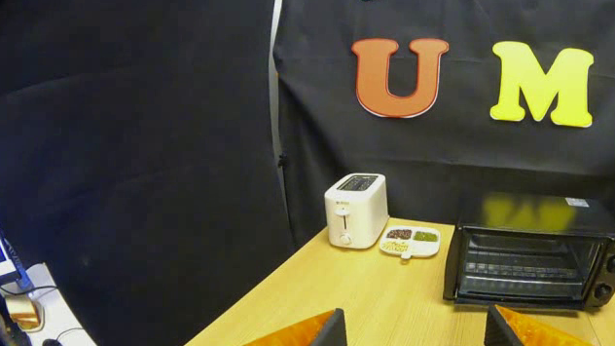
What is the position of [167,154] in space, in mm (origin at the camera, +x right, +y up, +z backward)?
(-379, 55, -767)

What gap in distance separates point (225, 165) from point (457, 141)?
0.69m

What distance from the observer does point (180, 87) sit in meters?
0.76

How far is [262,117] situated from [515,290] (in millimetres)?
869

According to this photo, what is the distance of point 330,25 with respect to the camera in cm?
90.6

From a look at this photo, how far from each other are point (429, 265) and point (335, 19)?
33.86 inches

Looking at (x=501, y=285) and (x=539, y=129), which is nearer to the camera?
(x=501, y=285)

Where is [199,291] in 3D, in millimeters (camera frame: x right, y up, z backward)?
(-359, -385, -854)

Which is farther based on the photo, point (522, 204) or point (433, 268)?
point (433, 268)

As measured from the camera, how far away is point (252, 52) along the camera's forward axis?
0.90 metres

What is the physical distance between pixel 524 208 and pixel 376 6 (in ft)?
2.65

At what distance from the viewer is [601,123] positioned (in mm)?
581

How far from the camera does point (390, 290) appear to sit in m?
0.53

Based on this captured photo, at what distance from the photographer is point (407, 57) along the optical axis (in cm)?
83.7

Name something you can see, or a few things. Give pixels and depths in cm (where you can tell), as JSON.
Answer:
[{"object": "white toaster", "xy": [356, 210], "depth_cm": 68.2}, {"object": "small snack tray", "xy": [410, 241], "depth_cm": 70.3}, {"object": "side desk", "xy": [48, 330]}, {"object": "black electric oven", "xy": [534, 262]}]

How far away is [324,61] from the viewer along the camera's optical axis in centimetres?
93.4

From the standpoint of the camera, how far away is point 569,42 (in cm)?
59.7

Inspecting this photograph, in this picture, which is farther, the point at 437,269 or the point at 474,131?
the point at 474,131
